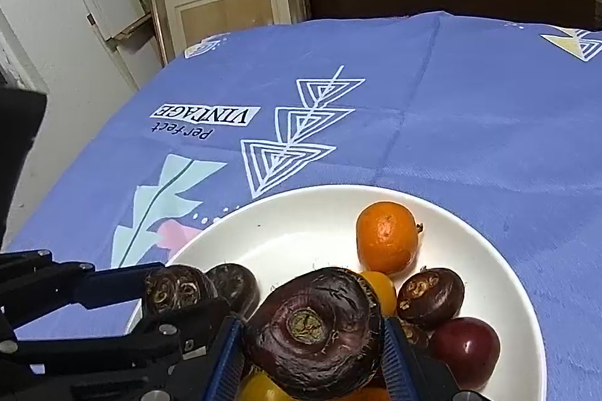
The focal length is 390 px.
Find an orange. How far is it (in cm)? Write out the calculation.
Location: (386, 227)
Edges: (379, 270), (394, 203)
Span in the image = sqrt((394 - 379)^2 + (270 - 203)^2) = 69 px
True span ≈ 4.1 cm
Depth = focal length * true span / span in the image = 390 * 4.1 / 69 = 23.2 cm
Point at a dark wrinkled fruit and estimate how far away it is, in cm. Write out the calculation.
Location: (312, 335)
Edges: (278, 384), (366, 284)
Span in the image = sqrt((366 - 278)^2 + (384 - 284)^2) = 133 px
True span ≈ 4.0 cm
Depth = focal length * true span / span in the image = 390 * 4.0 / 133 = 11.7 cm
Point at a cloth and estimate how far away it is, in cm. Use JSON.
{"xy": [600, 159], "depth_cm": 26.0}
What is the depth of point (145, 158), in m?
0.428
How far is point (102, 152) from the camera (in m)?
0.475
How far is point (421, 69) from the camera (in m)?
0.402
